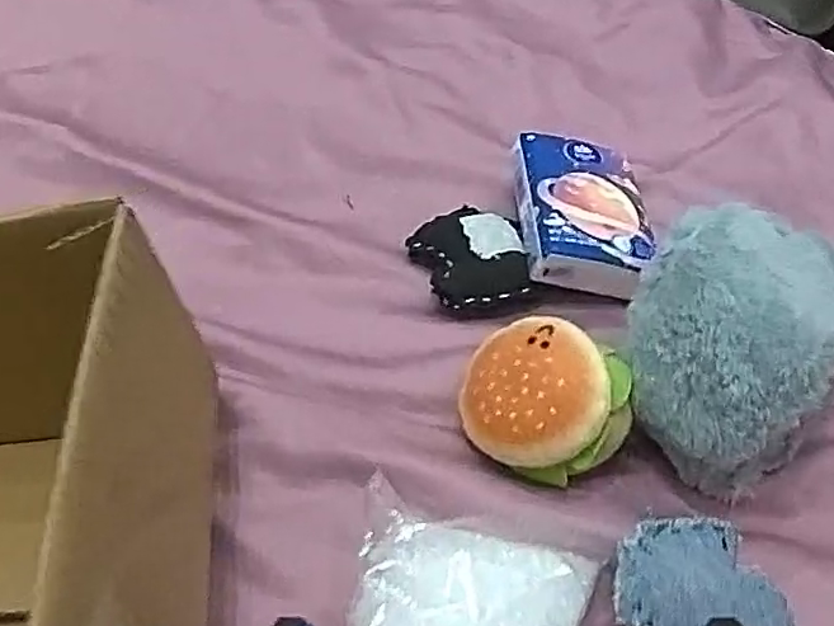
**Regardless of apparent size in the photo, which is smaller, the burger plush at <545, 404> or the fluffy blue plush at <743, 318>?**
the burger plush

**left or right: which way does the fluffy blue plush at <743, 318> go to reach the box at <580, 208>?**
left

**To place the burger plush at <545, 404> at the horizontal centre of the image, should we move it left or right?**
left

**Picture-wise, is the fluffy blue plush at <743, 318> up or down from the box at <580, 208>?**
down

